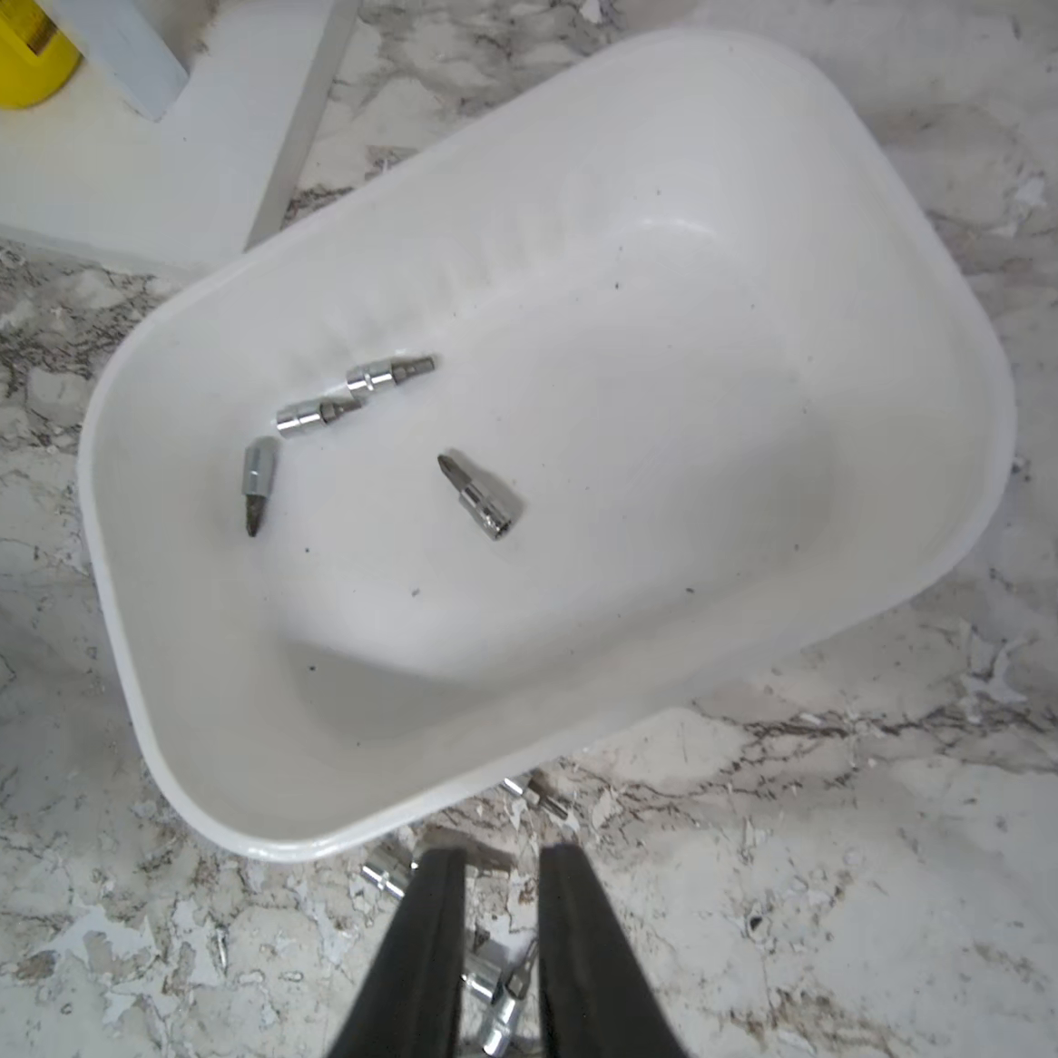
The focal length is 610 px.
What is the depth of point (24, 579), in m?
0.265
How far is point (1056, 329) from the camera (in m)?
0.204
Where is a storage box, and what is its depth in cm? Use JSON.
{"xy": [696, 377], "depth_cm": 22.2}
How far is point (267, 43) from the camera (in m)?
0.267
